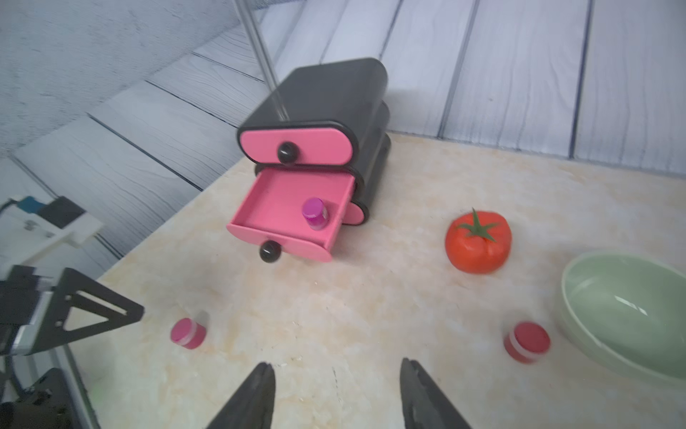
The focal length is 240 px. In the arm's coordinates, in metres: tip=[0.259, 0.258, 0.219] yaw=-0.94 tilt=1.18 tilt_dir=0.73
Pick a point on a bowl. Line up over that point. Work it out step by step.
Bowl: pixel (620, 306)
Spot straight below the gripper: (383, 416)
Offset right in the image ≈ 0.258 m
Offset up in the image ≈ 0.085 m
Image right, in the arm's axes = (cos(yaw), sin(yaw)) = (cos(-0.94), sin(-0.94)) = (0.590, -0.808)
Image up, in the arm's axes = (-sin(yaw), cos(yaw)) = (0.808, 0.590)
Move = offset right × image right + offset up × image up = 0.258 × (0.590, -0.808) + 0.085 × (0.808, 0.590) = (0.221, -0.158) m
Target = tip + move = (0.259, 0.258) + (0.221, -0.158) = (0.480, 0.100) m
Distance to move = √(0.221² + (-0.158)²) = 0.272 m
Lined up already (within 0.02 m)? 0.272 ≥ 0.02, so no
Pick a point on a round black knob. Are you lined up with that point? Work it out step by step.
Round black knob: pixel (270, 249)
Spot straight below the gripper: (383, 416)
Offset right in the image ≈ -0.126 m
Offset up in the image ≈ 0.163 m
Image right, in the arm's axes = (cos(yaw), sin(yaw)) = (cos(-0.94), sin(-0.94)) = (0.590, -0.808)
Image up, in the arm's axes = (-sin(yaw), cos(yaw)) = (0.808, 0.590)
Move = offset right × image right + offset up × image up = -0.126 × (0.590, -0.808) + 0.163 × (0.808, 0.590) = (0.057, 0.198) m
Target = tip + move = (0.259, 0.258) + (0.057, 0.198) = (0.316, 0.456) m
Distance to move = √(0.057² + 0.198²) = 0.206 m
Lined up (within 0.02 m)? 0.206 ≥ 0.02, so no
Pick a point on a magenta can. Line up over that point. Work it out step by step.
Magenta can: pixel (315, 215)
Spot straight below the gripper: (383, 416)
Offset right in the image ≈ -0.060 m
Offset up in the image ≈ 0.192 m
Image right, in the arm's axes = (cos(yaw), sin(yaw)) = (cos(-0.94), sin(-0.94)) = (0.590, -0.808)
Image up, in the arm's axes = (-sin(yaw), cos(yaw)) = (0.808, 0.590)
Move = offset right × image right + offset up × image up = -0.060 × (0.590, -0.808) + 0.192 × (0.808, 0.590) = (0.120, 0.162) m
Target = tip + move = (0.259, 0.258) + (0.120, 0.162) = (0.379, 0.420) m
Distance to move = √(0.120² + 0.162²) = 0.202 m
Lined up already (within 0.02 m)? 0.202 ≥ 0.02, so no
